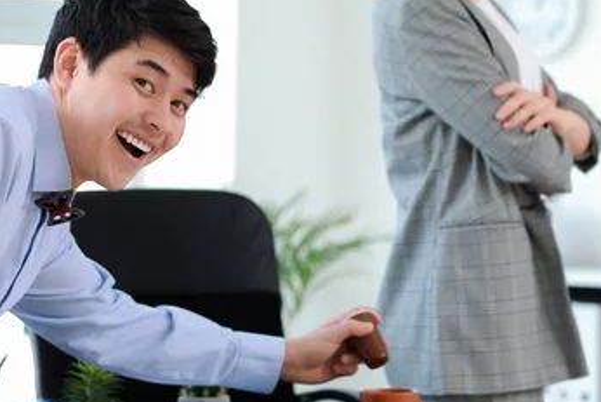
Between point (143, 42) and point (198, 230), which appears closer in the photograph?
point (143, 42)

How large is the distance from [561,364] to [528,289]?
0.15 metres

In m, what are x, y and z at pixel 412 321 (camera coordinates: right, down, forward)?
(0.19, 0.20, 2.62)

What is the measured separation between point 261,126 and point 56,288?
2.49m

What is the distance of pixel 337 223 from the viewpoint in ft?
15.3

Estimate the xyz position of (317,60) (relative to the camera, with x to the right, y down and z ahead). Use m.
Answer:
(0.05, -0.44, 4.89)

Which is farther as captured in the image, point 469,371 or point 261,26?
point 261,26

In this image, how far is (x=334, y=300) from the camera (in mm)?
4966

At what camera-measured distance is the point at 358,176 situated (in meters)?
5.01

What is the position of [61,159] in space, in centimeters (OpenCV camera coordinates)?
(-29, -5, 187)

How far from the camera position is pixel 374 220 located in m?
4.97

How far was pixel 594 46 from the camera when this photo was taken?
456 centimetres

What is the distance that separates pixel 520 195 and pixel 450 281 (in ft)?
0.67

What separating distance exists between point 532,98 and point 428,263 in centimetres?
33

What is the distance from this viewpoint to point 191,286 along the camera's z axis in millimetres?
2877

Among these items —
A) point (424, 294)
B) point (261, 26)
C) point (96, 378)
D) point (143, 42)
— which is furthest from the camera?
point (261, 26)

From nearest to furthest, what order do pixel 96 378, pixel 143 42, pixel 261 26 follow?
pixel 143 42
pixel 96 378
pixel 261 26

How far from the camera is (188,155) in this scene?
15.1 feet

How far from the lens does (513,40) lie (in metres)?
2.70

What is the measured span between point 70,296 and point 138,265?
639mm

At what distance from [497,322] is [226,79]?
6.97 feet

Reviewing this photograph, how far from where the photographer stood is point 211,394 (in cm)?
242

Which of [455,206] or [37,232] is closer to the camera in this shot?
[37,232]
